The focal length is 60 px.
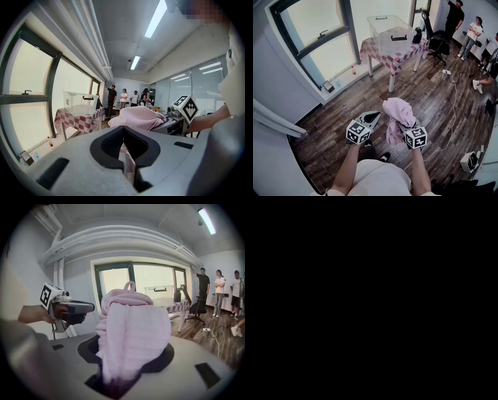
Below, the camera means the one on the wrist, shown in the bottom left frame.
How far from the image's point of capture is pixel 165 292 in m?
0.660

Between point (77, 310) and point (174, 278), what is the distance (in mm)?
2594

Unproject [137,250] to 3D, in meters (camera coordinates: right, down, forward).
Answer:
(0.336, -1.161, 1.049)

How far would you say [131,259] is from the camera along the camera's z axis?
119.2cm

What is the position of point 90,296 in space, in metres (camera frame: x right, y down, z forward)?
(-0.663, -0.097, 1.078)

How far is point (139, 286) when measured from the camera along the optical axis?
1.543 m

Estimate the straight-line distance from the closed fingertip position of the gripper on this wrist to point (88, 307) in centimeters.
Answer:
11.9

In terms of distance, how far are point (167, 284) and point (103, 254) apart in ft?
6.944

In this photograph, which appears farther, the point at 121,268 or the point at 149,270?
the point at 149,270

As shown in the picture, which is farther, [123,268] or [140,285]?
[140,285]

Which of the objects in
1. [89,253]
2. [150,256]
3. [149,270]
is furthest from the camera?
[149,270]

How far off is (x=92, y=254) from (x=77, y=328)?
1759 millimetres

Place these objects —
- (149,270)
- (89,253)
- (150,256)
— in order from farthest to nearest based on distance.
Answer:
(149,270)
(150,256)
(89,253)

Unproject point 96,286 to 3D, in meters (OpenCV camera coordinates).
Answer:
(-0.640, -0.350, 1.276)

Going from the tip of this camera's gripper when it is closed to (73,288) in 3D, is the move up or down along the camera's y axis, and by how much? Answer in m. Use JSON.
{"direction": "up", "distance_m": 0.327}

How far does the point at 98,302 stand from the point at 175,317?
2.465 metres

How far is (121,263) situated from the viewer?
4.249 feet

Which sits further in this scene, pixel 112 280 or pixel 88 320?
pixel 112 280

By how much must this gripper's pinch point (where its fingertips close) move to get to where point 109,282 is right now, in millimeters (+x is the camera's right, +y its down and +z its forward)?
(-348, -535, 1299)

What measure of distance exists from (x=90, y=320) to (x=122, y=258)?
1.567 meters

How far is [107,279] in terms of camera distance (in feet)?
4.556

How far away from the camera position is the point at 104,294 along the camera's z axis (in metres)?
1.440

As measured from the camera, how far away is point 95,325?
3.914ft

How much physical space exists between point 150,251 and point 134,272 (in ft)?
2.219

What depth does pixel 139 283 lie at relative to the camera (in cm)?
152.9

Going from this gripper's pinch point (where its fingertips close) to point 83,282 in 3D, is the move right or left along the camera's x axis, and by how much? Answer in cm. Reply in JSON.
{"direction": "left", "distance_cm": 79.7}

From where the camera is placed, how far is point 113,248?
0.977m
